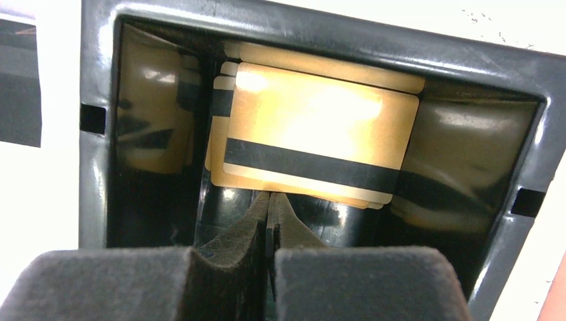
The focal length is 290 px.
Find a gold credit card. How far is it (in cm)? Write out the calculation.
Location: (319, 128)
Edge pixels: (230, 116), (404, 151)
Size in the image = sqrt((404 - 230)^2 + (151 - 116)^2) = 177 px
Actual size: about 8.3 cm
Depth = focal length * actual size / size in the image = 290 * 8.3 / 177 = 13.6 cm
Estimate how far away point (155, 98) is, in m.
0.089
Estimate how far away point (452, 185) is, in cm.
9.5
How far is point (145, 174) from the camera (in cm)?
9.2
